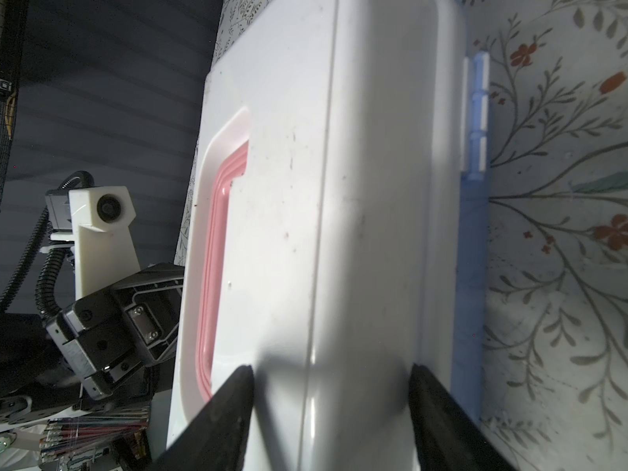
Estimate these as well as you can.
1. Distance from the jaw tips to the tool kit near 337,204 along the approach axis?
0.9 centimeters
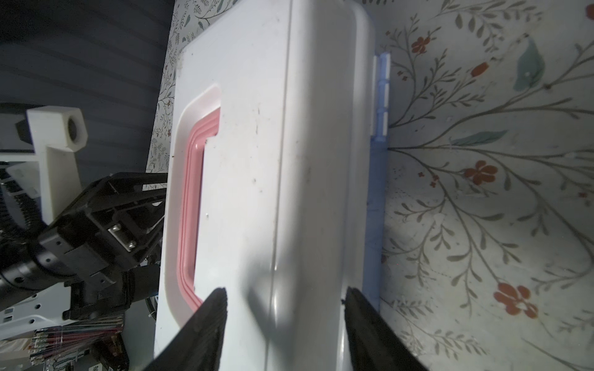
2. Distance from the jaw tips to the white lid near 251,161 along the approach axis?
2.5 centimeters
